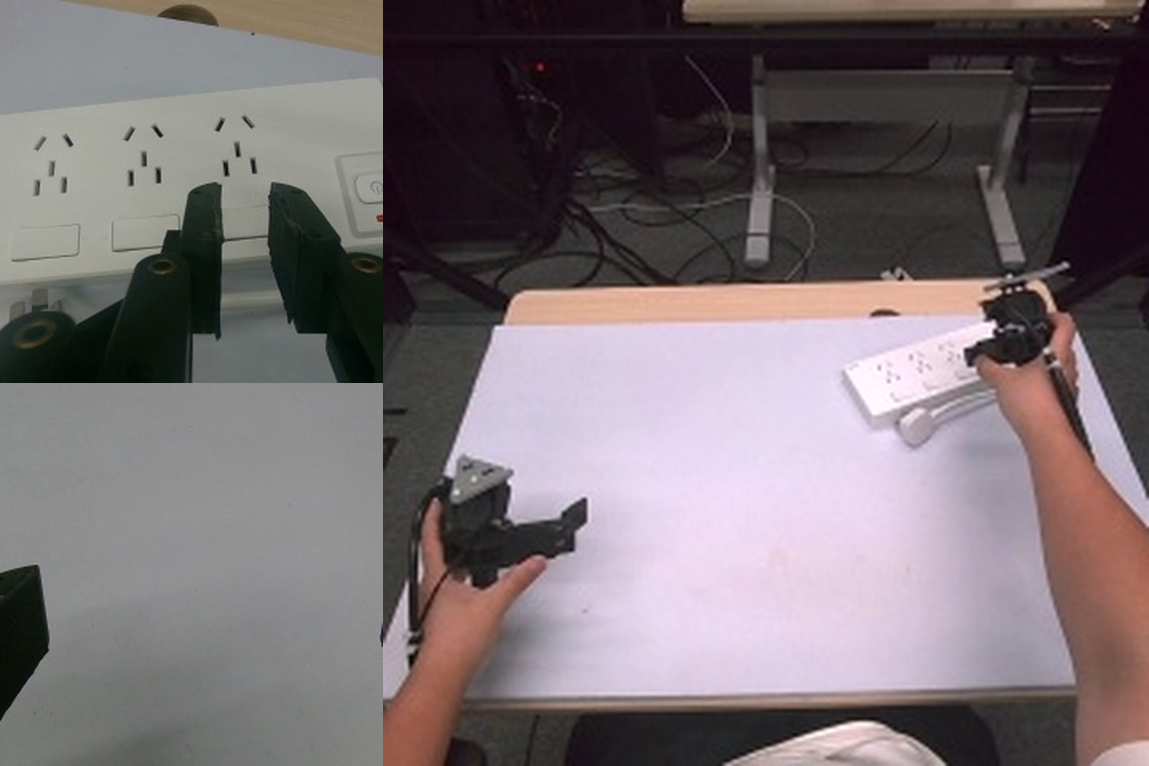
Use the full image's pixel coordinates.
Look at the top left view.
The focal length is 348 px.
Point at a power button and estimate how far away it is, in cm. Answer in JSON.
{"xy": [377, 187], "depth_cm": 15.2}
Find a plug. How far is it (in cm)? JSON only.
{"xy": [37, 302], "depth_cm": 15.1}
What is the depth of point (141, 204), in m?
0.156
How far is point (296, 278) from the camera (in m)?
0.080
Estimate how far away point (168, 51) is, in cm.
21.9
